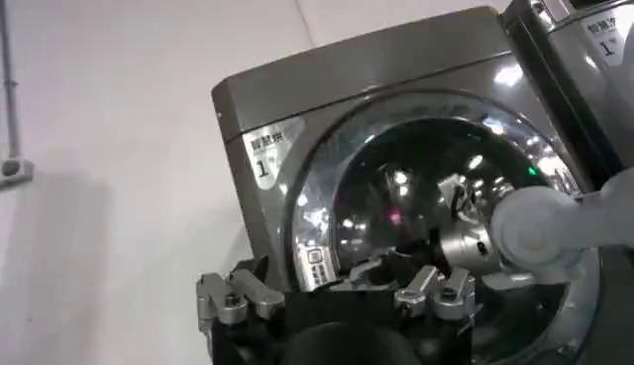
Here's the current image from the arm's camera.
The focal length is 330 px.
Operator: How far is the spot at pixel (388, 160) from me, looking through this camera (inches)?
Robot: About 25.7 inches.
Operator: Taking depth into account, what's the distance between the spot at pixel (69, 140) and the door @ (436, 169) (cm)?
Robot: About 156.3 centimeters.
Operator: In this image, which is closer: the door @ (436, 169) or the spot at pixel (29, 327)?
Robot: The door @ (436, 169).
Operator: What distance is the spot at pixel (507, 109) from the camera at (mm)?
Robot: About 651 millimeters.
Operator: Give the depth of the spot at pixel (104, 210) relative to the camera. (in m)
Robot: About 1.349 meters.
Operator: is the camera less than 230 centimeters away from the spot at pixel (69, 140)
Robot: Yes.
